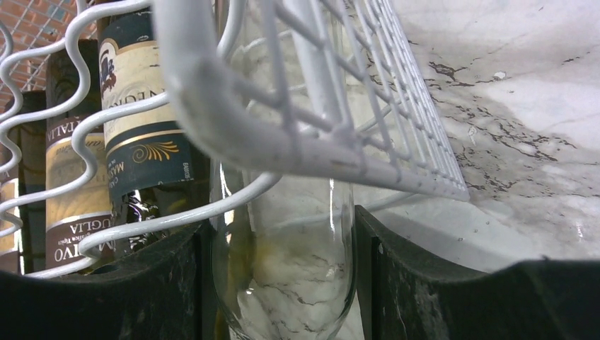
[request] Is the wine bottle at (159, 169) sitting left or right of the fingertips?
[reply] left
[request] If the gripper moves 3 cm in the direction it points, is it still short of the wine bottle at (159, 169), or not?
[reply] no
